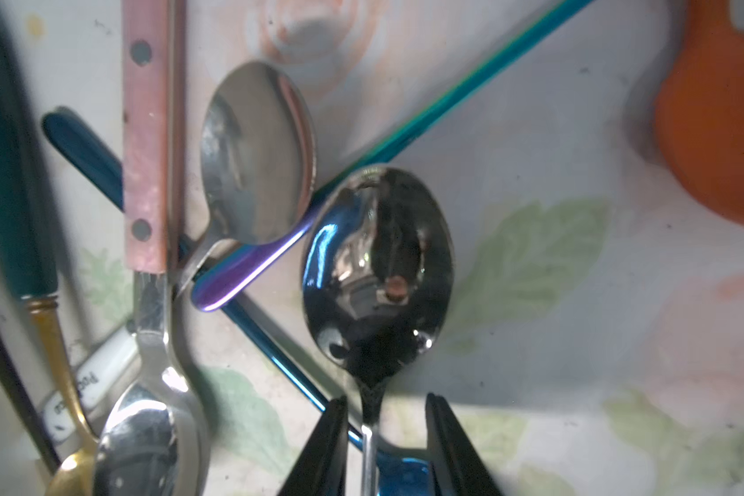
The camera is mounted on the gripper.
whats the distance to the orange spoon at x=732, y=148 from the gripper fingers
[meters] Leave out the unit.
0.118
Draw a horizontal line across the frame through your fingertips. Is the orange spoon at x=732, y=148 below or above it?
above
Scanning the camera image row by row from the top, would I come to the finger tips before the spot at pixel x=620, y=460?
yes
